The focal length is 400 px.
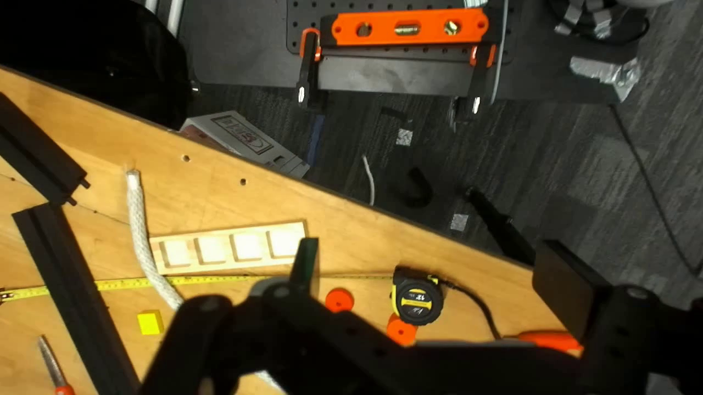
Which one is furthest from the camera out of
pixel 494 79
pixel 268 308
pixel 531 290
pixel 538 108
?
pixel 538 108

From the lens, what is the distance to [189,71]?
142.7 centimetres

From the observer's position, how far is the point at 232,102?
4.738 ft

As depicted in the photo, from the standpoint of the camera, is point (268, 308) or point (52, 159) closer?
point (268, 308)

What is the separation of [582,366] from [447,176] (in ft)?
4.444

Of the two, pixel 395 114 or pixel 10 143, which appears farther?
pixel 395 114

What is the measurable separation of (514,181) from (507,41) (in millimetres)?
922

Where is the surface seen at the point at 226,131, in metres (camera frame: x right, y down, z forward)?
(-0.387, -0.210, 1.226)

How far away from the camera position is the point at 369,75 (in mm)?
557

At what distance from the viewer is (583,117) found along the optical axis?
1283 millimetres

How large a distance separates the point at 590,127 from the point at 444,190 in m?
0.497

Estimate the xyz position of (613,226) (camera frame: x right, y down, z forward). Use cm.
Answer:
(87.2, 9.0, 135.0)

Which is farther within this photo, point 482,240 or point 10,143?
point 482,240

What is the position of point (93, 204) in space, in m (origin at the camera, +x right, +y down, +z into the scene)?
(-0.366, 0.007, 0.567)

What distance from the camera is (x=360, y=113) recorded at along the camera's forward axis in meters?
1.392

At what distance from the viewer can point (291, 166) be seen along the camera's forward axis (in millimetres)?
1328

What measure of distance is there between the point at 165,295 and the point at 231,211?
0.535 feet

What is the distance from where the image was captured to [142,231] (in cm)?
55.3

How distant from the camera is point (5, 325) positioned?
0.644 m

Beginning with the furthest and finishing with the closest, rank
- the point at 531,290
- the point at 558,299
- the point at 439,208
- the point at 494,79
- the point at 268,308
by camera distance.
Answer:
the point at 439,208 → the point at 494,79 → the point at 531,290 → the point at 558,299 → the point at 268,308

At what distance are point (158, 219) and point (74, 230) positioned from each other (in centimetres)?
13.8

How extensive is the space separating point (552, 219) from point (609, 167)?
0.778 ft

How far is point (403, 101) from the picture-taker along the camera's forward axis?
136.1cm
